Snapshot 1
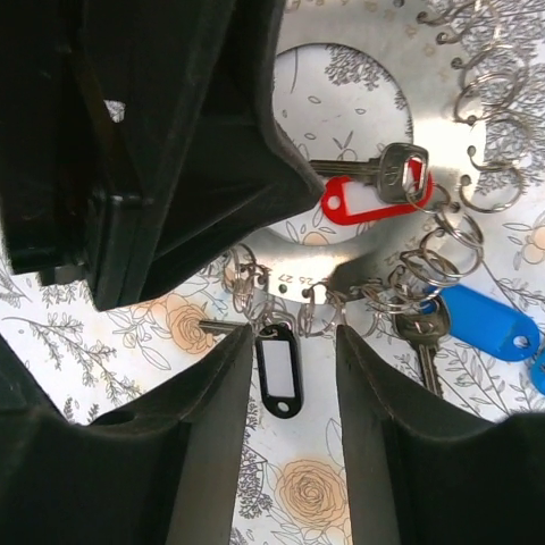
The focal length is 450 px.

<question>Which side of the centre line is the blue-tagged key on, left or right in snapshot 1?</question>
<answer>right</answer>
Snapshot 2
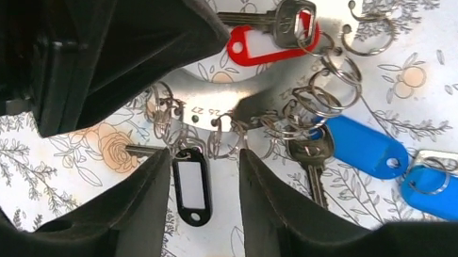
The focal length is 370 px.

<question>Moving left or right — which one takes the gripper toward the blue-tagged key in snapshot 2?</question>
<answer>right</answer>
